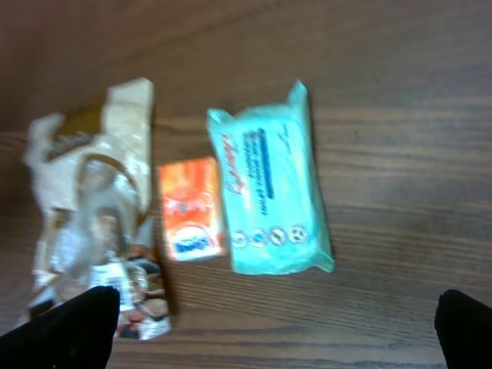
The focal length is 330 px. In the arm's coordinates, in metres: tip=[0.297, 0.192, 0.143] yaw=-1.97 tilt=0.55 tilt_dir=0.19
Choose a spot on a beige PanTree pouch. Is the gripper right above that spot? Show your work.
Beige PanTree pouch: at (87, 157)
Going straight down, the gripper lands at: (348, 236)
Gap right in the picture ≈ -0.220 m
Gap up in the picture ≈ 0.060 m
Picture right, in the arm's axes = (cos(yaw), sin(yaw)) = (cos(-1.97), sin(-1.97)) = (-0.389, -0.921)
Picture up, in the arm's axes = (-sin(yaw), cos(yaw)) = (0.921, -0.389)
Move = gap right × picture right + gap up × picture up = -0.220 × (-0.389, -0.921) + 0.060 × (0.921, -0.389) = (0.141, 0.179) m
New position = tip + move = (0.297, 0.192) + (0.141, 0.179) = (0.438, 0.371) m
Length of the move = √(0.141² + 0.179²) = 0.228 m
Lined up (within 0.02 m)? 0.228 ≥ 0.02, so no
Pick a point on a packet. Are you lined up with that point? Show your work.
Packet: at (262, 137)
Going straight down, the gripper lands at: (348, 236)
Gap right in the picture ≈ -0.058 m
Gap up in the picture ≈ 0.070 m
Picture right, in the arm's axes = (cos(yaw), sin(yaw)) = (cos(-1.97), sin(-1.97)) = (-0.389, -0.921)
Picture up, in the arm's axes = (-sin(yaw), cos(yaw)) = (0.921, -0.389)
Move = gap right × picture right + gap up × picture up = -0.058 × (-0.389, -0.921) + 0.070 × (0.921, -0.389) = (0.087, 0.026) m
New position = tip + move = (0.297, 0.192) + (0.087, 0.026) = (0.384, 0.218) m
Length of the move = √(0.087² + 0.026²) = 0.091 m
Lined up (within 0.02 m)? 0.091 ≥ 0.02, so no
